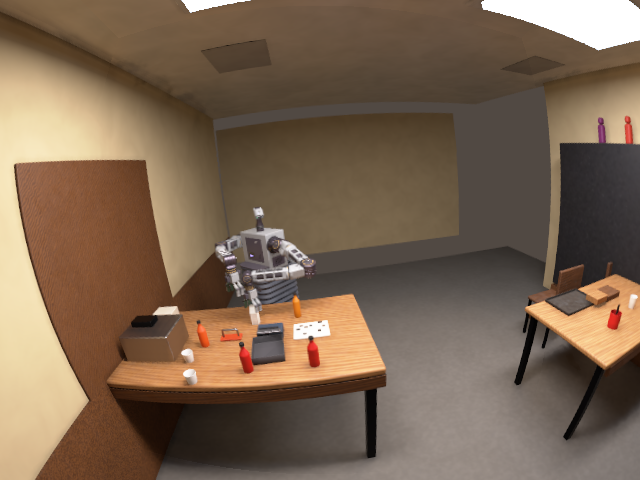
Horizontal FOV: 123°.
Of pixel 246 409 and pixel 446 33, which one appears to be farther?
pixel 246 409

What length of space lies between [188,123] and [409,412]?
3837 mm

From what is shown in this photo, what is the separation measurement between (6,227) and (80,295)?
1.930 feet

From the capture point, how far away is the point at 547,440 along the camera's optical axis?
51.39 inches

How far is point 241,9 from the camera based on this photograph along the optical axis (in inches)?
52.97

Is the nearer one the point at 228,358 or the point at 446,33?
the point at 228,358

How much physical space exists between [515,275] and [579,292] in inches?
93.80

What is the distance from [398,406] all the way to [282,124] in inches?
210.66

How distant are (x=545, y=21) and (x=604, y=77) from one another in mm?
1690

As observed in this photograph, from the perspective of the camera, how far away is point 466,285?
3963 mm

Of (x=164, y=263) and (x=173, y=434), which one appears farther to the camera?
(x=164, y=263)

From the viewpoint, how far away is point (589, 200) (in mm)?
2191

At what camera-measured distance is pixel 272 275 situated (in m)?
1.87

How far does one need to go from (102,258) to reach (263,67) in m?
2.15

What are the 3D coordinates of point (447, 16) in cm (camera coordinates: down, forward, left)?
(-154.1, 152.1, -87.9)

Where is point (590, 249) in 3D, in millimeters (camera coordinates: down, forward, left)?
(101, 2241, -2863)

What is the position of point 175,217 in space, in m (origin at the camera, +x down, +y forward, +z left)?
(-0.227, 2.767, 1.459)

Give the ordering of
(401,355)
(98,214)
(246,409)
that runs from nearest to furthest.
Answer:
(98,214) → (246,409) → (401,355)

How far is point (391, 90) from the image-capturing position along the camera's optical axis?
3.81 m

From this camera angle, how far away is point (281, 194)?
6.04m

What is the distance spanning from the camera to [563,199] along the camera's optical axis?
2.59m

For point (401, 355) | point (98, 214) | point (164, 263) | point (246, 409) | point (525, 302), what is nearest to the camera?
point (98, 214)

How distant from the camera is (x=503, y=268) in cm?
431.8
